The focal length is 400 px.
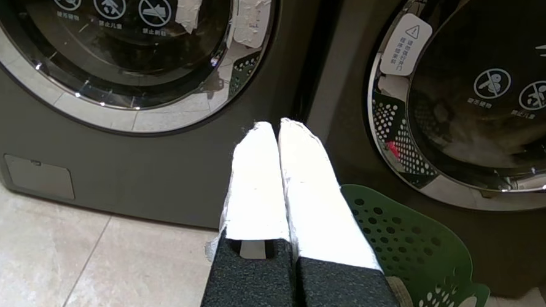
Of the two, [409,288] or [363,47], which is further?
[409,288]

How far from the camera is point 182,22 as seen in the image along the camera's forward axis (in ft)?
2.231

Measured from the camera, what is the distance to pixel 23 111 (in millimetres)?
807

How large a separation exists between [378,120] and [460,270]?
310 millimetres

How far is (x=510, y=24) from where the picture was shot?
2.054 feet

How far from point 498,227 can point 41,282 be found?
999 mm

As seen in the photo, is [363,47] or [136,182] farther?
[136,182]

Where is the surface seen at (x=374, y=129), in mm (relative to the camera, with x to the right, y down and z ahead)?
(183, -46, 755)

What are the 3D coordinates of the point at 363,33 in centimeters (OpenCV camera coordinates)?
(14.4, -19.4, 65.5)

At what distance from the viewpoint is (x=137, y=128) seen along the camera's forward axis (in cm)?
81.9

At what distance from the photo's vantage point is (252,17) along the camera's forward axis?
67.0 cm

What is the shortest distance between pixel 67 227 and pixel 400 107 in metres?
0.815

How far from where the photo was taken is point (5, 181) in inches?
37.89

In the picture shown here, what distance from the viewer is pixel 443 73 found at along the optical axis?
0.682 m

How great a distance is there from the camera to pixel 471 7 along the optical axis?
2.006 ft

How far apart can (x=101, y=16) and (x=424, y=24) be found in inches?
21.01

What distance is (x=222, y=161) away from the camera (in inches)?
34.55

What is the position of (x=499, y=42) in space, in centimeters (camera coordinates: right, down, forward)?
(34.8, -17.2, 64.3)

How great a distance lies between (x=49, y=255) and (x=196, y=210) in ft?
1.167

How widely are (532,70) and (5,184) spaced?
115.2cm
